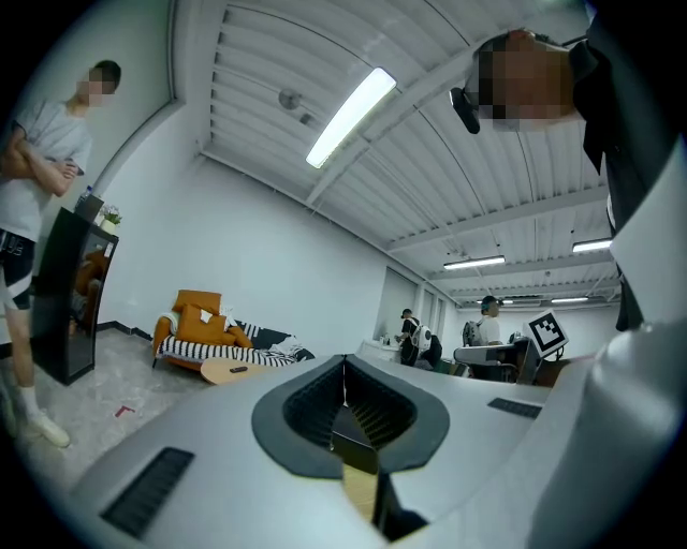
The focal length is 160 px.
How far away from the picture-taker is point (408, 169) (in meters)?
1.673

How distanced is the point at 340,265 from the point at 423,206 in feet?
5.552

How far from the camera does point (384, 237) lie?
10.855ft

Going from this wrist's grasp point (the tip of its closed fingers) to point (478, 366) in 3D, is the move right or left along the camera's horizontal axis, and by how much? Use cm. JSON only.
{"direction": "right", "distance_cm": 22.0}

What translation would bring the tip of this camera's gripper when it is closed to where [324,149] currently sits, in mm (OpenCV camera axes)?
(-179, -1310, 1238)

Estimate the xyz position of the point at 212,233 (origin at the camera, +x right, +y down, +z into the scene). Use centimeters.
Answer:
(-177.5, -60.6, 183.6)

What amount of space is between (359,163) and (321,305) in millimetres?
2158

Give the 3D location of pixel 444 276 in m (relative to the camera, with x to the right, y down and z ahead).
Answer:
(2.767, -0.037, 3.964)

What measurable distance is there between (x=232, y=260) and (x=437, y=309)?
569.4cm

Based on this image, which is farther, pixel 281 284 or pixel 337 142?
pixel 281 284

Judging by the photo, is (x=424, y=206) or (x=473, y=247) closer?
(x=424, y=206)

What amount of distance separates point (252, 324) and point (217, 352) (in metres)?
0.726

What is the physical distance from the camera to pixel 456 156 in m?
1.274

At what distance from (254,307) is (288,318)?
0.519 meters

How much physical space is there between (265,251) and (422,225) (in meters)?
2.595

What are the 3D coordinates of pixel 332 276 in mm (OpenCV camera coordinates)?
(-174, -23, 2838)

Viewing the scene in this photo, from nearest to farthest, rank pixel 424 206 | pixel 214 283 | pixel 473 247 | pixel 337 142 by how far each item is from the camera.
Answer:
pixel 337 142 < pixel 214 283 < pixel 424 206 < pixel 473 247

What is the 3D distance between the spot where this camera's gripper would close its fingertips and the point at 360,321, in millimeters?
3097

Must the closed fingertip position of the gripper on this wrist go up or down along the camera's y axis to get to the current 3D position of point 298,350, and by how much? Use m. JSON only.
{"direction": "down", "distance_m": 0.899}

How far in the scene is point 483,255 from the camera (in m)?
2.788

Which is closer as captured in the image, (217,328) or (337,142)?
(337,142)

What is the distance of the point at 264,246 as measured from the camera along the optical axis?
224.9cm

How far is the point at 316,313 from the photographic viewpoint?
8.535 ft

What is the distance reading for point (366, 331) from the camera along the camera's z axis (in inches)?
123.95

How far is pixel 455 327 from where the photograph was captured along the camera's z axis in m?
5.160

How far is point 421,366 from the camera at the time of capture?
10.950 ft

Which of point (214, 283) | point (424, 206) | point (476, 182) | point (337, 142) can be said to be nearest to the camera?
point (337, 142)
